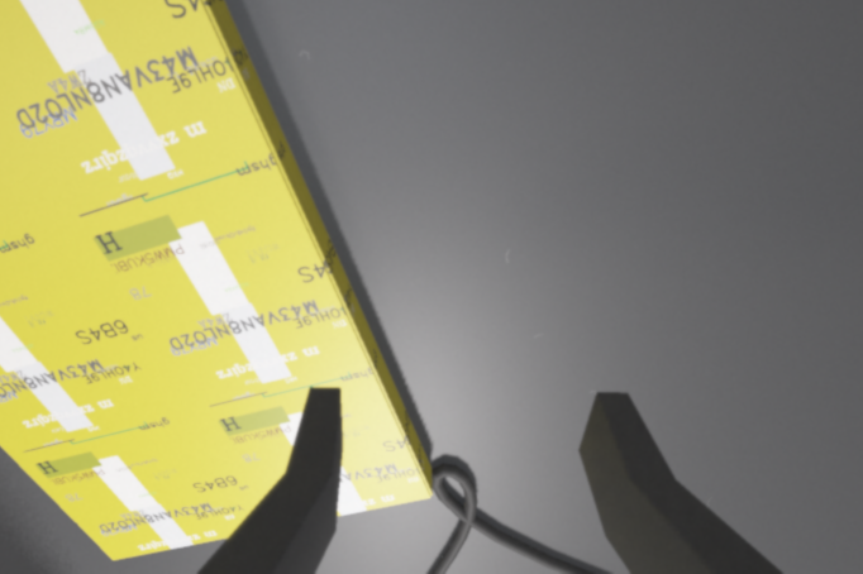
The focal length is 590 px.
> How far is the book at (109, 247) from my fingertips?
The gap between the jaw tips and the book at (109, 247) is about 124 mm.
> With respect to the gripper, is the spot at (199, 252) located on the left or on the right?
The spot at (199, 252) is positioned to the gripper's left.
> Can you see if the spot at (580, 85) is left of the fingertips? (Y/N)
N
